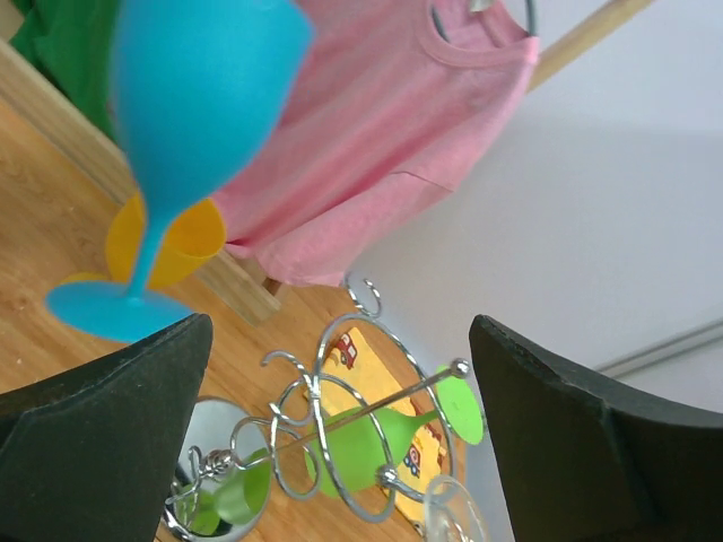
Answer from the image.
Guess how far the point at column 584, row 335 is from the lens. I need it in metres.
Roughly 0.819 metres
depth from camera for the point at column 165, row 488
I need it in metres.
Roughly 0.115 metres
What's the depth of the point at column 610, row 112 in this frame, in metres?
Roughly 0.631 metres
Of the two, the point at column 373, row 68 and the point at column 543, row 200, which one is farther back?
The point at column 543, row 200
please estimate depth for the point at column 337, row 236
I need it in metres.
Roughly 0.431 metres
